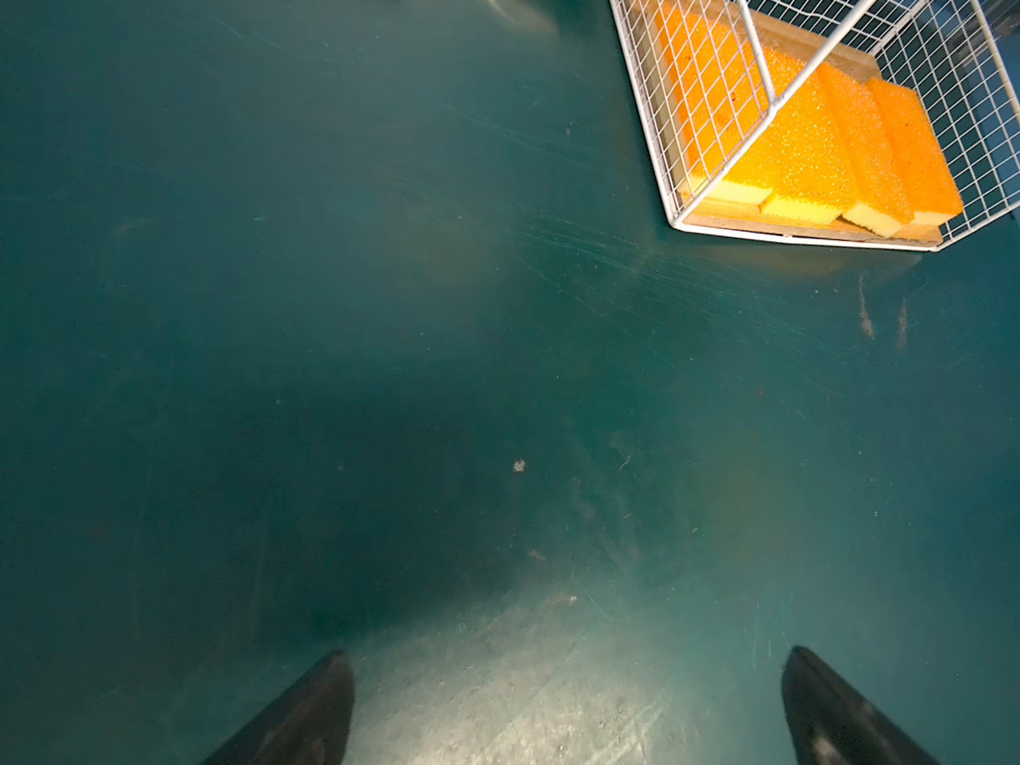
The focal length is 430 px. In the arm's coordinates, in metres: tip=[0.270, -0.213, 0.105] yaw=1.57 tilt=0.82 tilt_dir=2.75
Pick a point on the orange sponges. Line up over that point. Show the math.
Orange sponges: pixel (825, 152)
Spot straight below the gripper: (477, 611)
Offset right in the picture ≈ 0.213 m
Offset up in the picture ≈ 0.262 m
Picture right, in the arm's axes = (cos(yaw), sin(yaw)) = (cos(1.57), sin(1.57)) = (0.001, 1.000)
Picture up, in the arm's axes = (-sin(yaw), cos(yaw)) = (-1.000, 0.001)
Move = offset right × picture right + offset up × picture up = 0.213 × (0.001, 1.000) + 0.262 × (-1.000, 0.001) = (-0.262, 0.213) m
Target = tip + move = (0.270, -0.213) + (-0.262, 0.213) = (0.008, 0.000) m
Distance to move = √((-0.262)² + 0.213²) = 0.338 m
Lined up already (within 0.02 m)? 0.338 ≥ 0.02, so no
